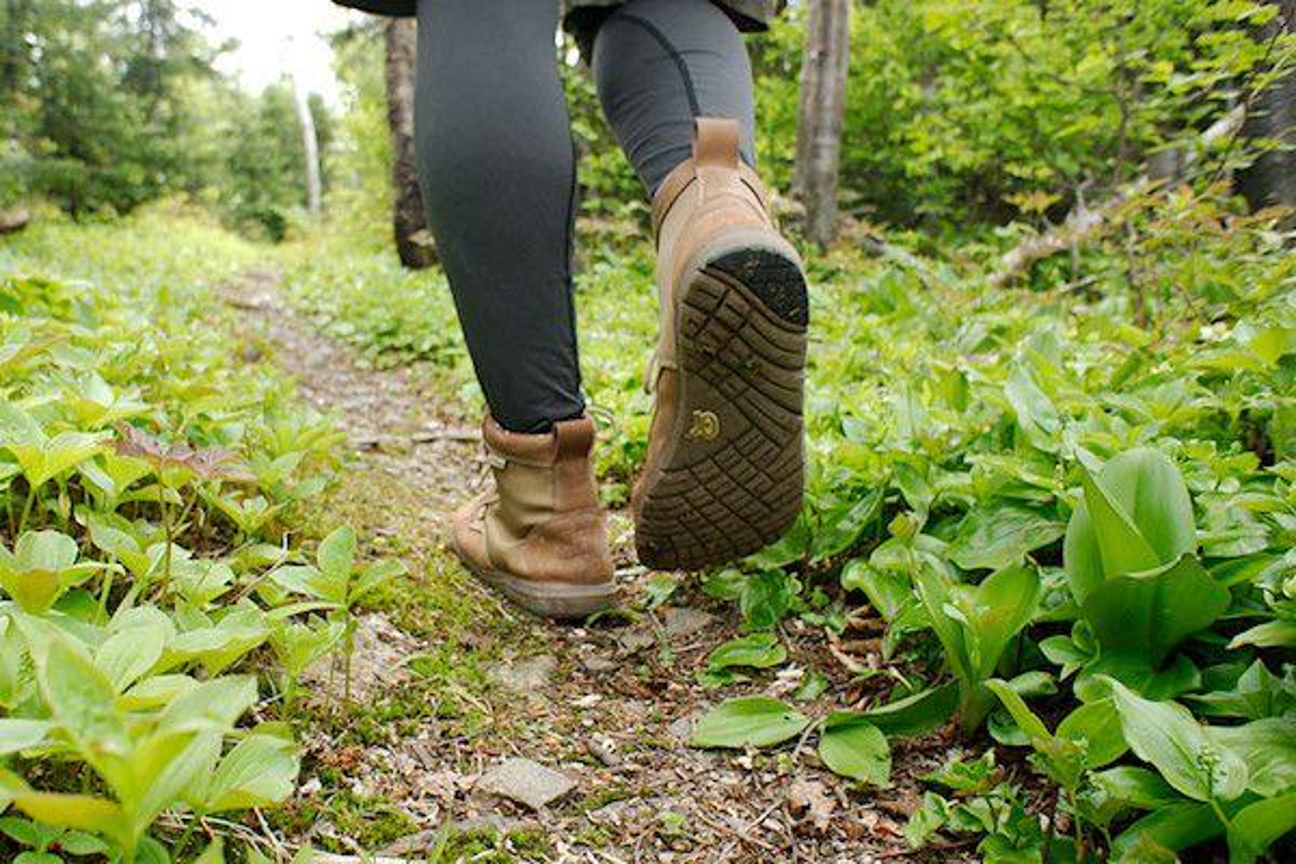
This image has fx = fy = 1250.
The broad green leaf at (1128, 521) is roughly 8.3 centimetres across.
The span of the boot collar at (703, 163) from edge to edge is 8.8 centimetres.
Measured from the camera, the boot collar at (703, 163) is 95.0 centimetres away.
In camera coordinates, the broad green leaf at (1128, 521) has a depth of 77.5 centimetres.
